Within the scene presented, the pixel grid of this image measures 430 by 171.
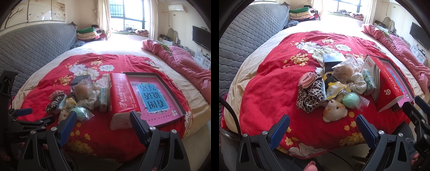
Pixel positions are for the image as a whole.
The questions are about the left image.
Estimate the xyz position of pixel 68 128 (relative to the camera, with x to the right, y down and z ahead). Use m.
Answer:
(-0.044, 0.048, 0.087)

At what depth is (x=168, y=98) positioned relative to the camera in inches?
11.48

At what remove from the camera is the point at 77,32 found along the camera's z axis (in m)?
1.559

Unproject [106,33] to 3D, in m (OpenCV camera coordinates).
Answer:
(0.096, -1.812, 2.174)

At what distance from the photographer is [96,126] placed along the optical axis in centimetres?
23.0

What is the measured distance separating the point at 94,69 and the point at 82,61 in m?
0.195

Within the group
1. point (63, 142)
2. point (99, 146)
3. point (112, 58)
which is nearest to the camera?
point (63, 142)

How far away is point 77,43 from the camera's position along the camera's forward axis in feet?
4.739

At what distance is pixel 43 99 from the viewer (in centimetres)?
31.7

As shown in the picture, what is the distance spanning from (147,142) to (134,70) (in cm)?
49.1

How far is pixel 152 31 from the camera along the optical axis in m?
1.935

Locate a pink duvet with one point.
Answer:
(184, 65)

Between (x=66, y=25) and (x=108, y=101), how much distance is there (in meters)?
1.764

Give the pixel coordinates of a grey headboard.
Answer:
[33,45]

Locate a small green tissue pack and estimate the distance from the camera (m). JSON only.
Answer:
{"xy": [103, 101], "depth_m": 0.245}

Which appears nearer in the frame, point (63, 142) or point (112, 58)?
point (63, 142)

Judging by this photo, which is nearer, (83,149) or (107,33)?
(83,149)

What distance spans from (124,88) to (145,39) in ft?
10.510

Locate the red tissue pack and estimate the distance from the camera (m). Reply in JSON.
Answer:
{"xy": [121, 97], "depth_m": 0.207}

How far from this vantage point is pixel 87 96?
0.288 m

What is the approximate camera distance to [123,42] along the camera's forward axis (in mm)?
1370
